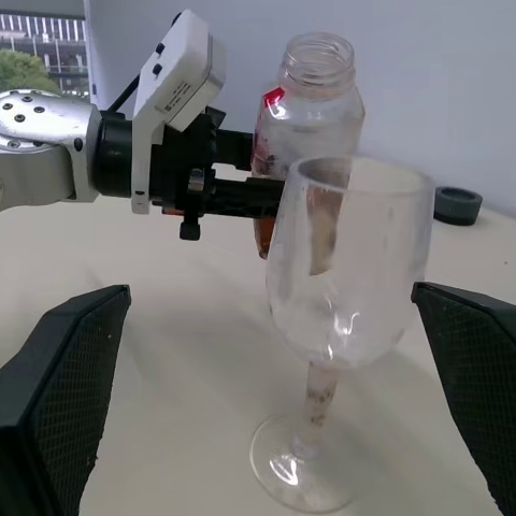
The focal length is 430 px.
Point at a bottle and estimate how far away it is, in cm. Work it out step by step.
Location: (311, 117)
Endpoints: (263, 98), (363, 119)
Apparent size = √((363 − 263)² + (119 − 98)²) = 102 px
Physical size ≈ 6.1 cm
Depth = focal length × physical size / apparent size = 430 × 6.1 / 102 = 25.7 cm
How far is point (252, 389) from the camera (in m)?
0.301
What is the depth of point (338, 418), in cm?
28.1
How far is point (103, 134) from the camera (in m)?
0.263
